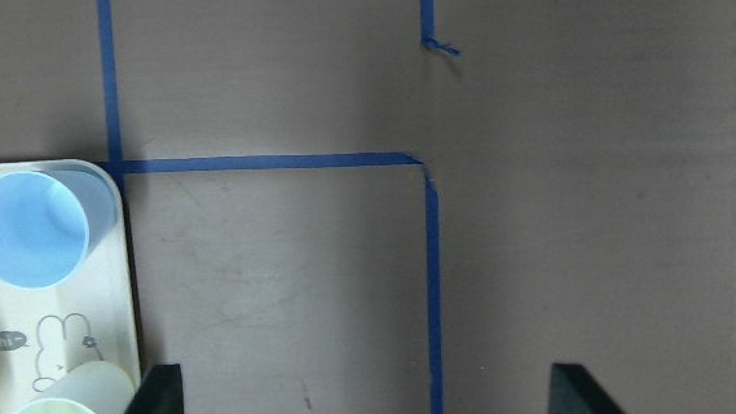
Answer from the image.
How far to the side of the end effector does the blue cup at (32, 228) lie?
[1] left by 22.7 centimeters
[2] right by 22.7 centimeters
[1]
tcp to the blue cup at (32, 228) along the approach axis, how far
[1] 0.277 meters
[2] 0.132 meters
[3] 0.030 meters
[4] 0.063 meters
[1]
